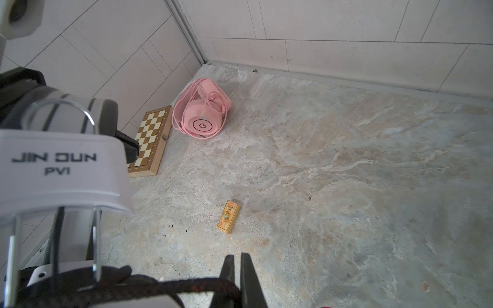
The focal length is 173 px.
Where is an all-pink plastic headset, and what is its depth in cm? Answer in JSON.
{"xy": [203, 125], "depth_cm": 46.7}
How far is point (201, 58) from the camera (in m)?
0.733
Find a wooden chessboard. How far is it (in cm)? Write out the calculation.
Position in the image: (151, 141)
Edge pixels: (139, 176), (161, 107)
Apparent size = sqrt((161 - 139)^2 + (176 - 107)^2) = 72 px
Real size: about 24.1 cm
Distance = focal length * real size / apparent size = 173 * 24.1 / 72 = 57.9 cm
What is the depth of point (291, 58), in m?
0.494
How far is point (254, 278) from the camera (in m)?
0.074
